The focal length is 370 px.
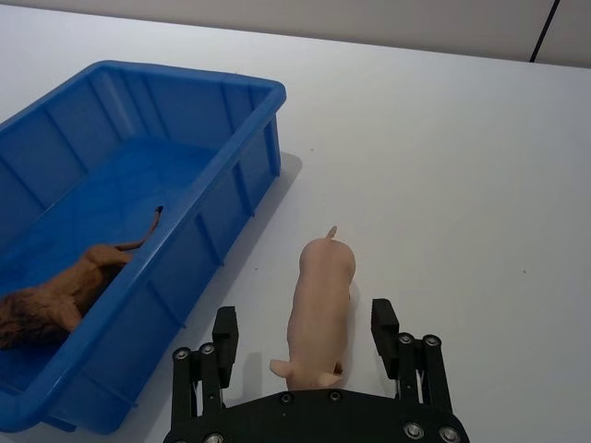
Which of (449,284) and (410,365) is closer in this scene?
(410,365)

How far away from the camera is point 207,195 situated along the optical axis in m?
0.199

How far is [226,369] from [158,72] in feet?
0.813

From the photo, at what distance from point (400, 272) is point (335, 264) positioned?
7.1 cm

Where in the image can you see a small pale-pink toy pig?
(320,305)

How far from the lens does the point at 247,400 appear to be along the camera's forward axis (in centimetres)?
18.9

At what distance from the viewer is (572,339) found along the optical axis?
0.198 meters

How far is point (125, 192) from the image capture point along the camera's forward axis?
0.987 feet

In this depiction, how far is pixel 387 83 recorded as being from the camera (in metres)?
0.390

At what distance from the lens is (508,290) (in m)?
0.220

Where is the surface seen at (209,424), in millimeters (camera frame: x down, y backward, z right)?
(58, -104, -24)

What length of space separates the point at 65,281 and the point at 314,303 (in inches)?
5.78

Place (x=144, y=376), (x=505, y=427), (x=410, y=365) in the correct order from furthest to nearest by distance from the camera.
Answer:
(x=144, y=376)
(x=505, y=427)
(x=410, y=365)

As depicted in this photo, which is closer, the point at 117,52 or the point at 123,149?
the point at 123,149

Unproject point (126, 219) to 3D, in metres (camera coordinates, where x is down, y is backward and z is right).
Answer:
(-0.002, -0.282, -0.130)

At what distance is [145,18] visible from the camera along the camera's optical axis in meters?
0.569

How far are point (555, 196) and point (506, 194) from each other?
0.110ft

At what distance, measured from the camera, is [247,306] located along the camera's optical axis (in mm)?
225
